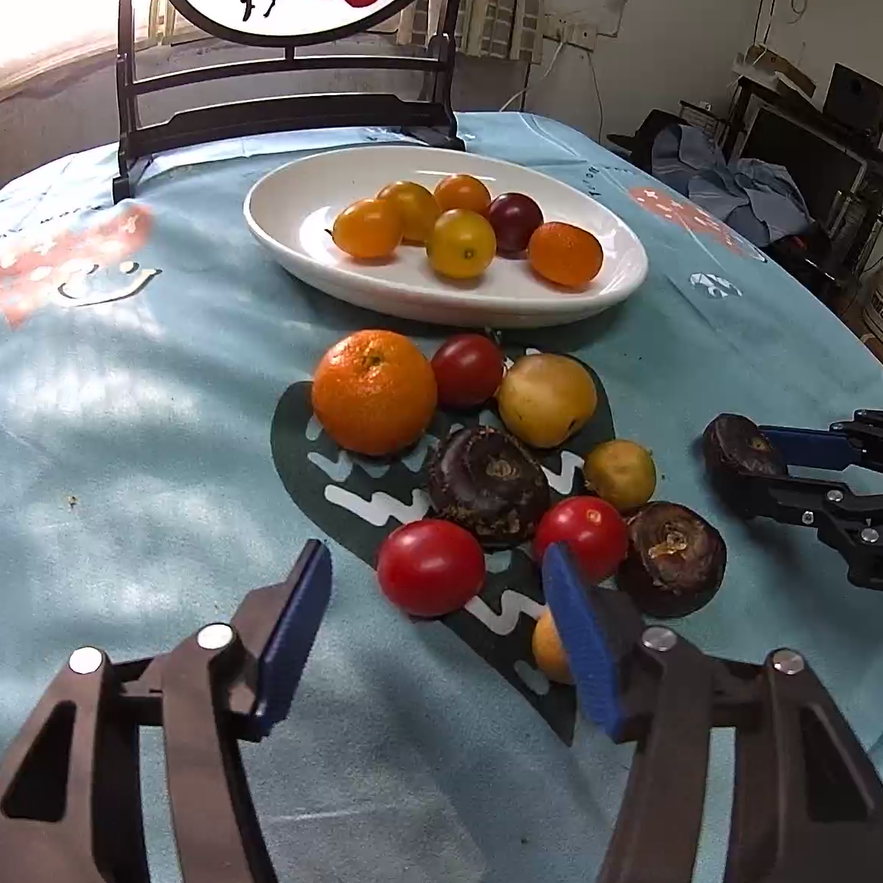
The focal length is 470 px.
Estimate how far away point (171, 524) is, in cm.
13.9
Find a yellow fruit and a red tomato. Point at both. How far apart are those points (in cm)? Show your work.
Yellow fruit: at (548, 399), depth ≈ 16.8 cm
Red tomato: at (430, 567), depth ≈ 12.4 cm
Gap in the image plane ≈ 6.5 cm
Depth gap = 16.8 - 12.4 = 4.4 cm
Total distance = √(gap in the image plane² + depth gap²) = √(6.5² + 4.4²) = 7.8 cm
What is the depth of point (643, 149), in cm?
99.4
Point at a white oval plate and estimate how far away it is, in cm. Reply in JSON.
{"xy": [301, 230], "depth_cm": 26.9}
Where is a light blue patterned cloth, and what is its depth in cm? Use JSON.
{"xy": [59, 441], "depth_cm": 14.8}
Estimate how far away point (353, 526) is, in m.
0.152
